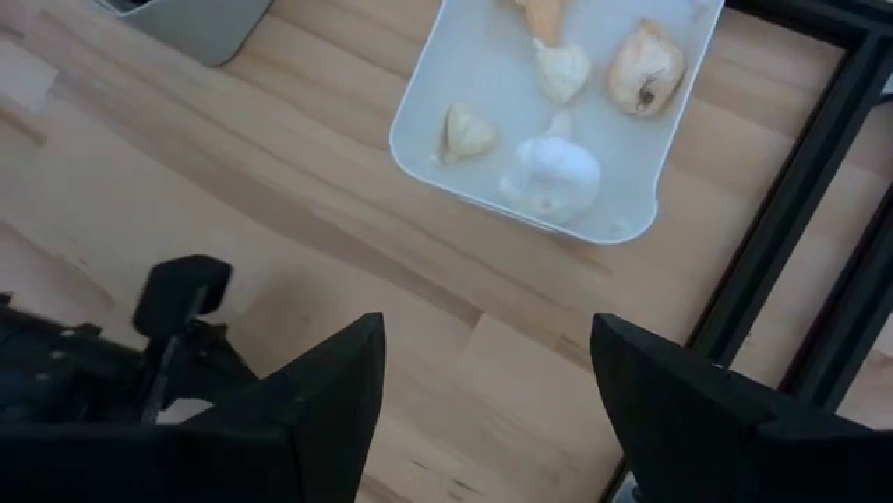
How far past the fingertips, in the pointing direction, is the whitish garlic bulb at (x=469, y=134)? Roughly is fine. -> Roughly 21 cm.
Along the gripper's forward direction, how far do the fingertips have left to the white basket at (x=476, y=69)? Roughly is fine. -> Roughly 23 cm.
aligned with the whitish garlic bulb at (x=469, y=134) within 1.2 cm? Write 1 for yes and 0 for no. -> 0
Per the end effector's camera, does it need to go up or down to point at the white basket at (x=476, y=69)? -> Up.
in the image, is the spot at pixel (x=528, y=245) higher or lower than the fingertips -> Higher.
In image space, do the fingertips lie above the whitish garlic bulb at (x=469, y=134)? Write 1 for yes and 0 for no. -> 0.
